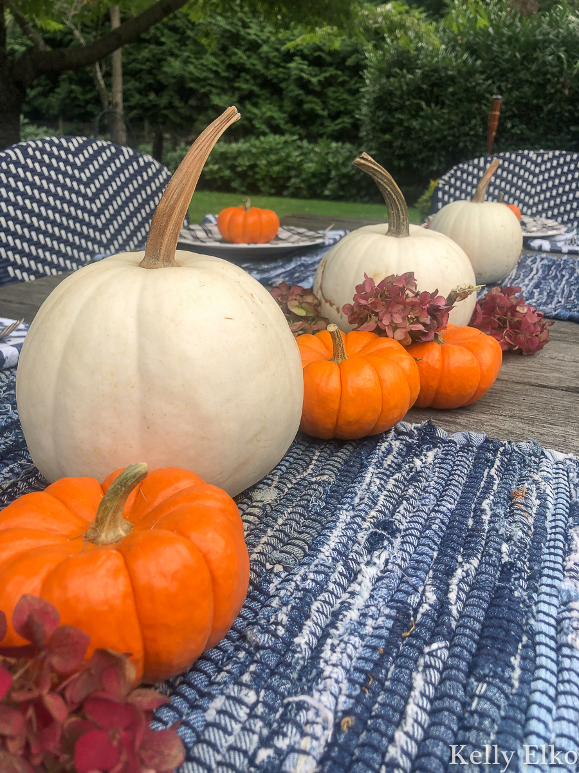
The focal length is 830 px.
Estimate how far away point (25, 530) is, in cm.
54.9
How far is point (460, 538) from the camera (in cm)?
59.8
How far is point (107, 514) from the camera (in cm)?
54.6
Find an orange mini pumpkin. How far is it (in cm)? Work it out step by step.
Pixel: (354, 382)
Opposite edges: (303, 386), (419, 379)
Size in pixels = sqrt((419 - 303)**2 + (386 - 379)**2) = 116 px
Real size ~ 9.3 cm
Depth = focal length * real size / size in pixels = 830 * 9.3 / 116 = 66.5 cm
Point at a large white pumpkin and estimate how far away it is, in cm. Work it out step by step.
Pixel: (161, 370)
Opposite edges: (19, 370), (300, 370)
Size in pixels = 300 - 19 = 281 px
Real size ~ 20.0 cm
Depth = focal length * real size / size in pixels = 830 * 20.0 / 281 = 59.1 cm
